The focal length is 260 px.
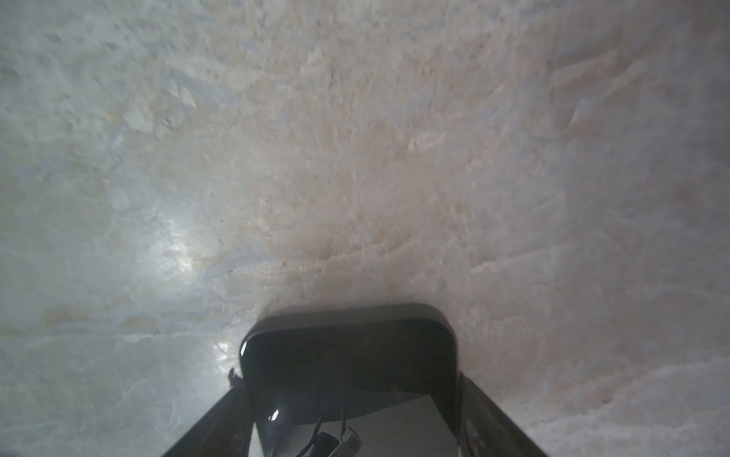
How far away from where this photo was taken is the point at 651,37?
2.61 inches

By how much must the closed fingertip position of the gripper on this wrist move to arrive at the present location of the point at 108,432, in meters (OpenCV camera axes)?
(-0.098, 0.022, 0.005)

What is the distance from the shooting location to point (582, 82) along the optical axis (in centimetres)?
6.9

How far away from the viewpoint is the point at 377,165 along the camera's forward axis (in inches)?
2.96

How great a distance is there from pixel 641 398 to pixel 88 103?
0.657 ft

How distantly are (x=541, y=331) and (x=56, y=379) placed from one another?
0.580 ft

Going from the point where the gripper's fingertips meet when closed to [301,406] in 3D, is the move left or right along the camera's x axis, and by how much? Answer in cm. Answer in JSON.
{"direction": "left", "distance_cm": 1.9}

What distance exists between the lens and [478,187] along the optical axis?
7.6 centimetres

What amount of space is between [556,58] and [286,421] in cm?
13.2

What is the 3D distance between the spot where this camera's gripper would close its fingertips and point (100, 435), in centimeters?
10.5

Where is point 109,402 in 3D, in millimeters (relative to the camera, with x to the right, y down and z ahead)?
(-95, 59, 97)

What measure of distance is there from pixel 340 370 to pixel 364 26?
0.10 meters

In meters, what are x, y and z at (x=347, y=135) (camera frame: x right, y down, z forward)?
(-0.003, -0.027, 0.073)

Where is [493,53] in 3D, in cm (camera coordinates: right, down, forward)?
(3.7, -4.6, 6.8)

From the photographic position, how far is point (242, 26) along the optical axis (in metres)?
0.07

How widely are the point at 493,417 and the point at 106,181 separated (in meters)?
0.13

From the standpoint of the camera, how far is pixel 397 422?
88 millimetres

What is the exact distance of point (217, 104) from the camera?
0.07m

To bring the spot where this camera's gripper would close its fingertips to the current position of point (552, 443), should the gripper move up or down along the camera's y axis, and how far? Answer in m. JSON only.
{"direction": "down", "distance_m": 0.022}

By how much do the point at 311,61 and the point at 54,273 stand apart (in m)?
0.11

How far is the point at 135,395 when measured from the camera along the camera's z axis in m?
0.10

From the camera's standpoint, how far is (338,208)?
0.08 metres
